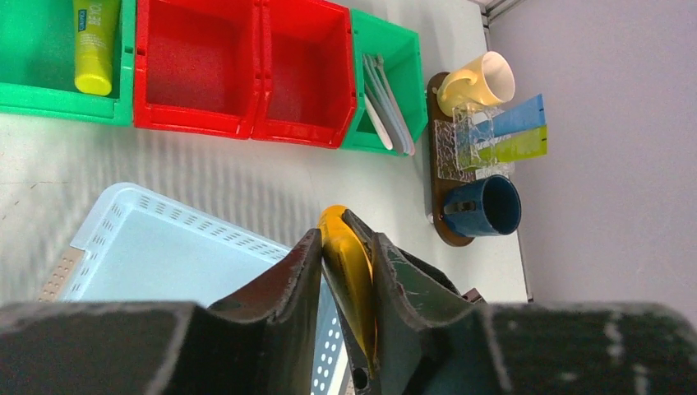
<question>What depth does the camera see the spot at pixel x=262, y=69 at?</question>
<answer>About 38.9 centimetres.</answer>
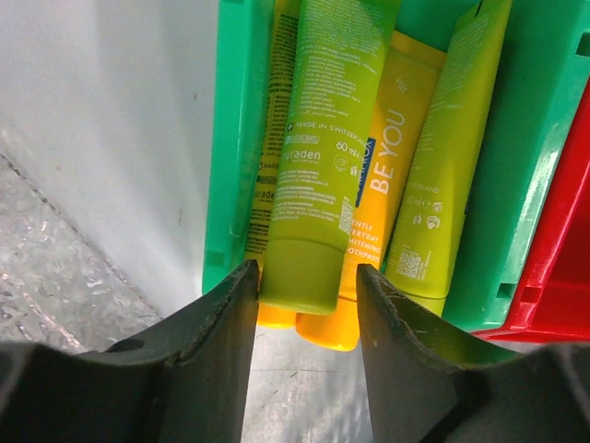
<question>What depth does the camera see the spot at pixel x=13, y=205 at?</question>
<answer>About 21.9 centimetres.</answer>
